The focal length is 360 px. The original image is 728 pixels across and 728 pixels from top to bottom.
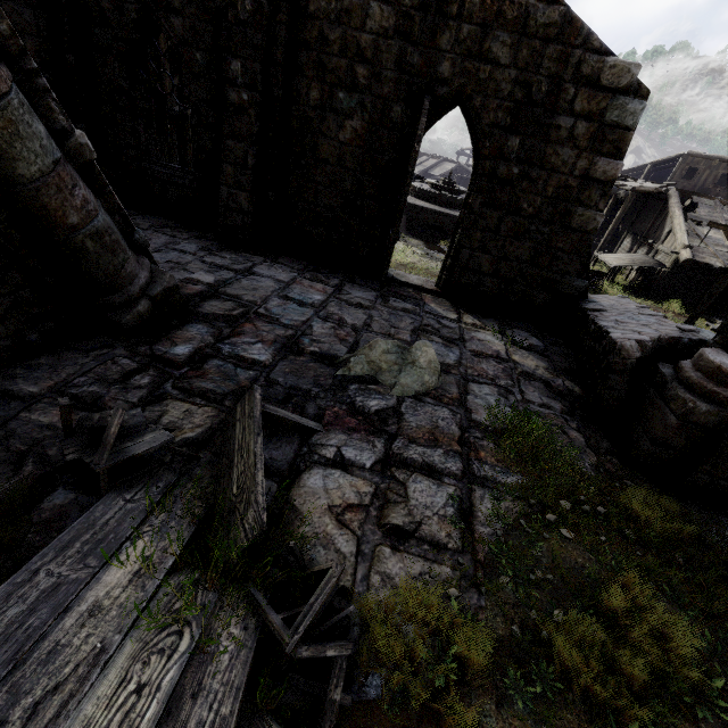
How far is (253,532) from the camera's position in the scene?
267 centimetres

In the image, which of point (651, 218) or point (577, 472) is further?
point (651, 218)

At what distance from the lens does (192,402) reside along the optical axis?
4.33m

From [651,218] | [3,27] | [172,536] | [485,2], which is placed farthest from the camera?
[651,218]

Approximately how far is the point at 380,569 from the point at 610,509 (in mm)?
2820

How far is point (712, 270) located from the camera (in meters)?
20.6

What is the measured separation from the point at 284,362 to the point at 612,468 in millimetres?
4793

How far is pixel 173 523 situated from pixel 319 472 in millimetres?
1426

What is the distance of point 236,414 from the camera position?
402 centimetres

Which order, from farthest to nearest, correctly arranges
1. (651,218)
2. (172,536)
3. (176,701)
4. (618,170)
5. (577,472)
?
(651,218) > (618,170) > (577,472) > (172,536) > (176,701)

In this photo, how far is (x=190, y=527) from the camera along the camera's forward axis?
2.95 meters

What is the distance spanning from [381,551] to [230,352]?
343 cm

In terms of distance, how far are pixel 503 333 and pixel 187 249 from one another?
285 inches

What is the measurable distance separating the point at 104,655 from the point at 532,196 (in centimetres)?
924

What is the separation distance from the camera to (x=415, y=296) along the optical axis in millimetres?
8859

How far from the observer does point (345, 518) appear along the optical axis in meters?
3.51

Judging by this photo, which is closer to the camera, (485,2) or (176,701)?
(176,701)

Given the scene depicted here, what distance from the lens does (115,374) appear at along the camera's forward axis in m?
4.42

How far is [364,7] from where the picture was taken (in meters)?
6.84

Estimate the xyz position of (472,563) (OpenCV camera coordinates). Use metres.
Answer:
(1.01, 1.86, 3.40)

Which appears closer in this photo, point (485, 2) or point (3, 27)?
point (3, 27)

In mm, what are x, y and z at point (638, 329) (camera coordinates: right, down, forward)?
(4375, -553, 5797)

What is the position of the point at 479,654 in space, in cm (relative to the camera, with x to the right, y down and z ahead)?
(85, 213, 267)
